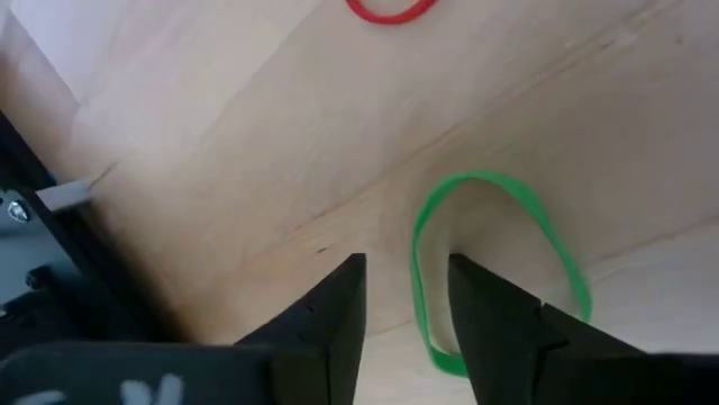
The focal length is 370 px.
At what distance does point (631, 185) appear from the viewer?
7.9 centimetres

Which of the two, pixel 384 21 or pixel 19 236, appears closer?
pixel 384 21

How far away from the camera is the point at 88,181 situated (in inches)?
6.57

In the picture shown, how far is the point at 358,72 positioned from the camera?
95 millimetres

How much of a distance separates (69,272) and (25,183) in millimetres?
47

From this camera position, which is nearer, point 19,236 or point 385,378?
point 385,378

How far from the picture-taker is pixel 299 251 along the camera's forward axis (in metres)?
0.128

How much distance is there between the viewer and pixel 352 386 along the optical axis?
0.267ft

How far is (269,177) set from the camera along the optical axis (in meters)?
0.121

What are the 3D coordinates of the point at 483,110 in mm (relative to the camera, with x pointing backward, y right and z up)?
(-86, 29, 23)

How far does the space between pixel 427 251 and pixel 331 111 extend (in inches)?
1.91

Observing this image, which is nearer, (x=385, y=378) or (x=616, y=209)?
(x=616, y=209)

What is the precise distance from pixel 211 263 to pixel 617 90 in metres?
0.146

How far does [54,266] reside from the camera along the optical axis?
0.161m

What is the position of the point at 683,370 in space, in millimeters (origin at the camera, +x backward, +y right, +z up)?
(-34, 30, -15)

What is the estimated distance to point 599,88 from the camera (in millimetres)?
75

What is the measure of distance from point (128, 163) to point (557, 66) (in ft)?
0.514
